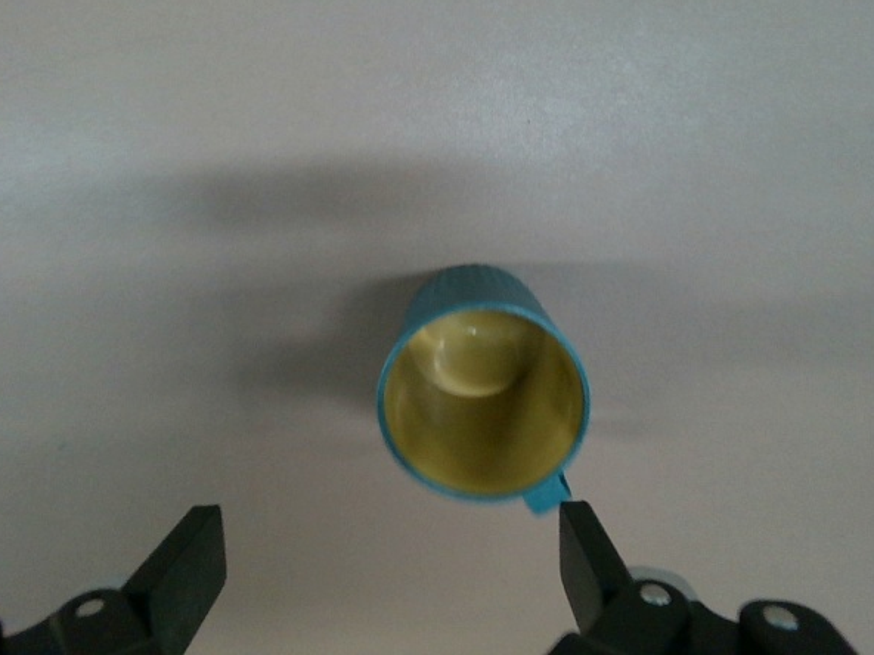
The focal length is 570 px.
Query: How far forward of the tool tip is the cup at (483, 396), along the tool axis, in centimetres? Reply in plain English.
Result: Moving straight along its axis, the tool tip reaches the level of the cup at (483, 396) after 14.8 centimetres.
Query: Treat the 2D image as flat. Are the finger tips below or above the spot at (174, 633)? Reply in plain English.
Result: In the 2D image, the finger tips are above the spot at (174, 633).
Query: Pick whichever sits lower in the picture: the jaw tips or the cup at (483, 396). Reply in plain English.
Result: In the picture, the jaw tips appear lower than the cup at (483, 396).
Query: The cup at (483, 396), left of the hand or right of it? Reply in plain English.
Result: Compared with the jaws, the cup at (483, 396) is off to the right.
